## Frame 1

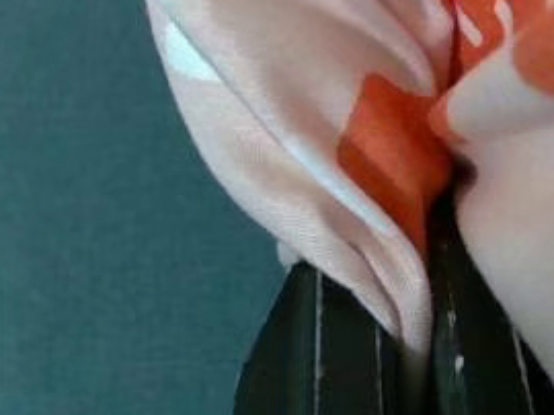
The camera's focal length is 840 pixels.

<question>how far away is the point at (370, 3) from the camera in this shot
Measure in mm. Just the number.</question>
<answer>82</answer>
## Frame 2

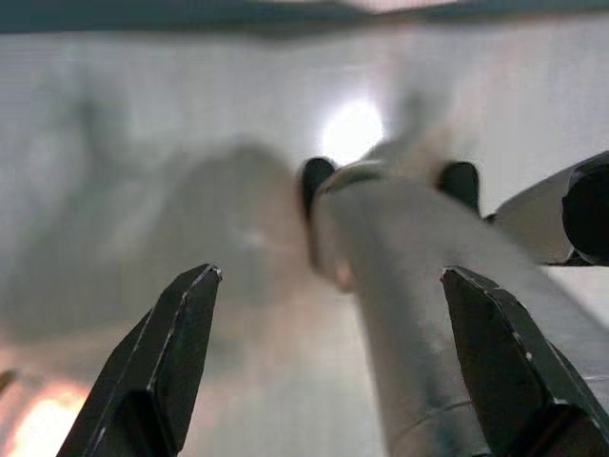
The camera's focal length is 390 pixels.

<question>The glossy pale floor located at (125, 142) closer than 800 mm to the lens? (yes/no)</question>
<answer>yes</answer>
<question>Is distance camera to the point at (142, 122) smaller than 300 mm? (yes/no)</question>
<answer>no</answer>
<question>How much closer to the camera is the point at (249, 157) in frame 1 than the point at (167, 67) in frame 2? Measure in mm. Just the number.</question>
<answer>496</answer>
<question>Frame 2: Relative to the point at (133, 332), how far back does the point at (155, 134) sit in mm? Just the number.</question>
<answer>506</answer>
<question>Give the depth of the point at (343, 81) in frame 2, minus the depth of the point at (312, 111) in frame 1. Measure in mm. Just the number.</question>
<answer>526</answer>
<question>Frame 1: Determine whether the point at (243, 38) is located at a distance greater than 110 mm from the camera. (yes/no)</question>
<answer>no</answer>
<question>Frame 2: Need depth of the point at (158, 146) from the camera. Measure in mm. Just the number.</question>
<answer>588</answer>
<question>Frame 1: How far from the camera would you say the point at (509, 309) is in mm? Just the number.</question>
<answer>73</answer>
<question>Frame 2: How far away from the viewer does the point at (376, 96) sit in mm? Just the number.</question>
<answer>620</answer>
